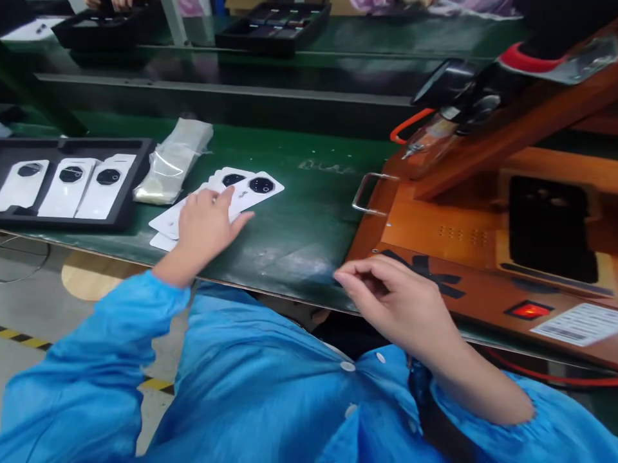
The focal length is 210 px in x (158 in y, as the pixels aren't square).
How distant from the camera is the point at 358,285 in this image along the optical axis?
242 millimetres

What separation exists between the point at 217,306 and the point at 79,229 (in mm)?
372

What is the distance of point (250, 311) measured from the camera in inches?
17.34

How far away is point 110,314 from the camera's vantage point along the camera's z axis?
0.181 m

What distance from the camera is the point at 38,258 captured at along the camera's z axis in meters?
0.773

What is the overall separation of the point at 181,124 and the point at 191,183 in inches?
7.97

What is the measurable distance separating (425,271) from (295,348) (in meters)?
0.259

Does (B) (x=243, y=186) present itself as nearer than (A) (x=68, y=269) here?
Yes

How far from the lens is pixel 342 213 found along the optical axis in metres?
0.443

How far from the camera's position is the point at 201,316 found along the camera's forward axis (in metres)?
0.423

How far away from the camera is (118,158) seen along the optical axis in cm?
34.6

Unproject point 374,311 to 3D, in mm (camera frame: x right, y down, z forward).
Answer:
(57, 101, 226)

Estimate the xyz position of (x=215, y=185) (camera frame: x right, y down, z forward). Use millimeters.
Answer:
(-185, -126, 388)

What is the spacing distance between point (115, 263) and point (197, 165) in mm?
513

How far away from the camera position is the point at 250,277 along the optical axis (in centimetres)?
34.2

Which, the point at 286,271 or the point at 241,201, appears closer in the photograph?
the point at 286,271

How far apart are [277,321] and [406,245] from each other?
0.306 meters

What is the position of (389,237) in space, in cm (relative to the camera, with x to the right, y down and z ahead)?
(9.3, 1.1, 30.8)

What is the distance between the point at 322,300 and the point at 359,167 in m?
0.376

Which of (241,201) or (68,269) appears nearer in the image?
(241,201)

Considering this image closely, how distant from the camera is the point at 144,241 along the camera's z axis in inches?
11.97
